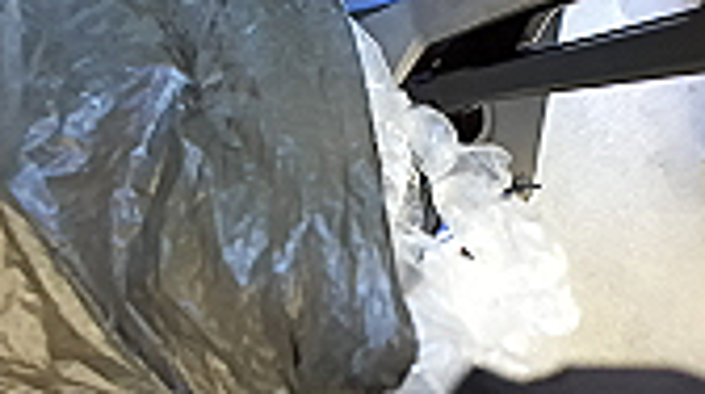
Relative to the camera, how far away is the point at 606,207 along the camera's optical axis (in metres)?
1.088

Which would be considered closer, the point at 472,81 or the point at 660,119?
the point at 472,81

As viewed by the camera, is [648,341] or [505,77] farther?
[648,341]

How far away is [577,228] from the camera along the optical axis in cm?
105.2

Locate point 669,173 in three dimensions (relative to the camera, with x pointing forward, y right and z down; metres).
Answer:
(1.172, 0.978, -0.072)

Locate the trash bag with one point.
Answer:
(241, 190)

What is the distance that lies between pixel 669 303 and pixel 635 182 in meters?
0.470

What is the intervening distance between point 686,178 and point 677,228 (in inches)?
6.41

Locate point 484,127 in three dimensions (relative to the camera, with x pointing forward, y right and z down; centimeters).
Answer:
(49.5, 17.2, -9.1)

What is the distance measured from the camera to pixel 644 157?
1.121 meters

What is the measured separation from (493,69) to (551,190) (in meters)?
0.846

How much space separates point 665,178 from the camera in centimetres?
116.6

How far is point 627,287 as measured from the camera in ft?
3.815

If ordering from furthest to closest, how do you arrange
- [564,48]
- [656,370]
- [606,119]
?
[606,119] > [564,48] > [656,370]

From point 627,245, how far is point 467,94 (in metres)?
1.179

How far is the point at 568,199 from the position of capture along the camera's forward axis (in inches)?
40.47

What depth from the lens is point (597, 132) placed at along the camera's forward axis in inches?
41.03

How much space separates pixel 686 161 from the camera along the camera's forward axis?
119.4 cm
